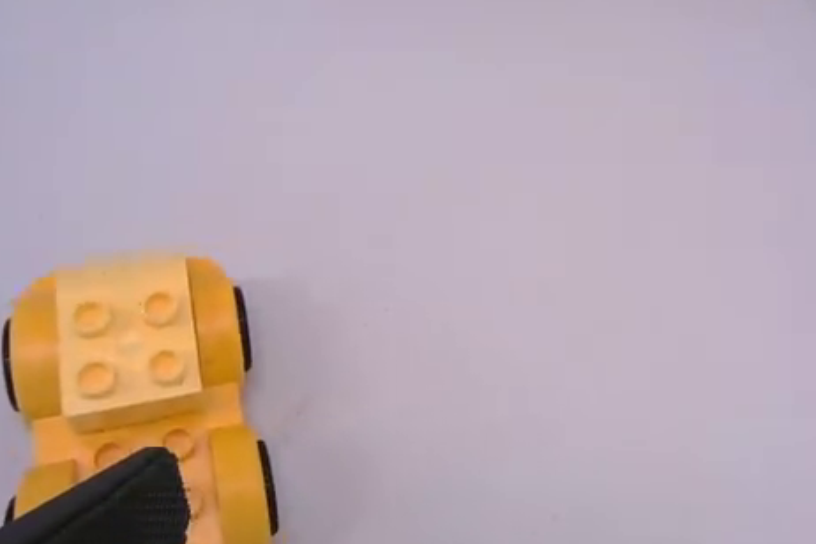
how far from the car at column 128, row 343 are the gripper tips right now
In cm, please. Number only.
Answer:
12.8
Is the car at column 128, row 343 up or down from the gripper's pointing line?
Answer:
down
